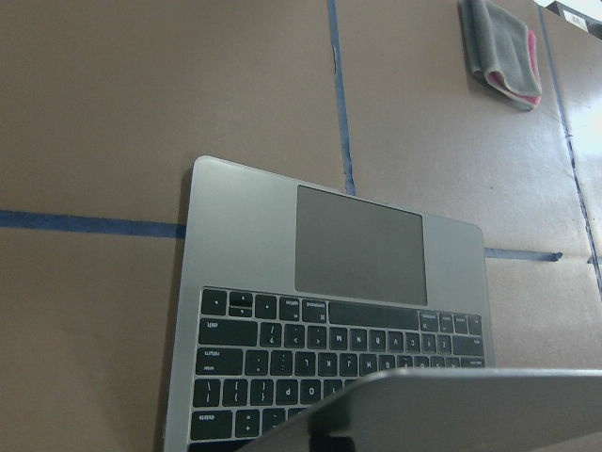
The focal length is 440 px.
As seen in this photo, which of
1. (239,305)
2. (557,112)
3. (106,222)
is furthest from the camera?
(557,112)

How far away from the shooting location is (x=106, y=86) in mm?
301

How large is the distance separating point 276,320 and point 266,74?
20.7 centimetres

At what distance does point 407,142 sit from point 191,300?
0.276 metres

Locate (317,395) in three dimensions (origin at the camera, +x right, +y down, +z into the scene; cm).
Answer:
(1.2, 12.0, 31.5)

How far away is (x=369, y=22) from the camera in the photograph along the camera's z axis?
0.461 meters

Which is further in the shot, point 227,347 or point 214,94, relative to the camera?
point 214,94

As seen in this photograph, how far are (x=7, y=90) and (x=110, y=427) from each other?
21.3cm

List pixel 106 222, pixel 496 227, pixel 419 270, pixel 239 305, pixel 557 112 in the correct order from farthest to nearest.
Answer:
pixel 557 112, pixel 496 227, pixel 419 270, pixel 239 305, pixel 106 222

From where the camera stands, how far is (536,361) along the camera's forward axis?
1.517ft

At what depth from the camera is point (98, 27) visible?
308 mm

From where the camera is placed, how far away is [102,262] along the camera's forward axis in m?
0.272

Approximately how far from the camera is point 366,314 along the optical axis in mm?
355

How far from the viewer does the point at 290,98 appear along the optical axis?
38.1 cm

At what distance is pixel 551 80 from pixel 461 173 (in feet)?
0.982

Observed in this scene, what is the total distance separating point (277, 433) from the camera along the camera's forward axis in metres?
0.149

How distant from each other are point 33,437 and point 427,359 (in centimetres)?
28.9

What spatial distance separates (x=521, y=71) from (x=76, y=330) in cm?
58.9

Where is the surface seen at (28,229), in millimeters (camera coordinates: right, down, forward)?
(-160, 0, 256)

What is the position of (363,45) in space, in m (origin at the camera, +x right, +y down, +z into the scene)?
(0.063, -0.187, 0.448)

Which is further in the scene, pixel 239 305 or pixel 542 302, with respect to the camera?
pixel 542 302

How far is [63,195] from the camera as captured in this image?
270 mm

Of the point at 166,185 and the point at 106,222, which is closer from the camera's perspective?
the point at 106,222
